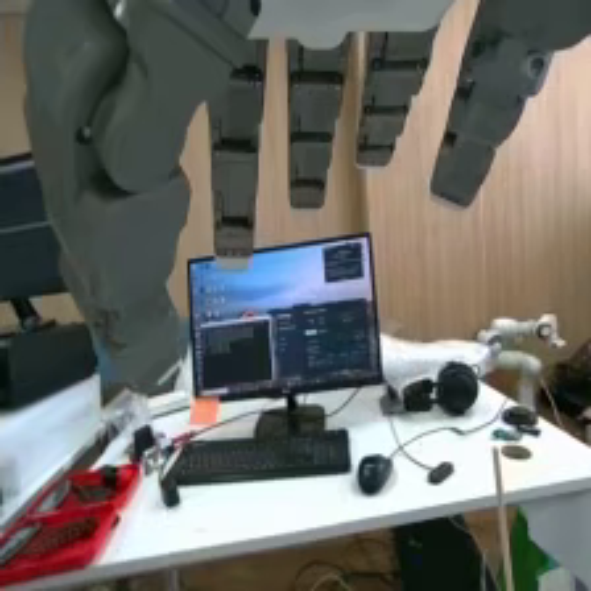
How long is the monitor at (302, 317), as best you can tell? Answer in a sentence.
The estimate for the length of the monitor at (302, 317) is 21.0 inches.

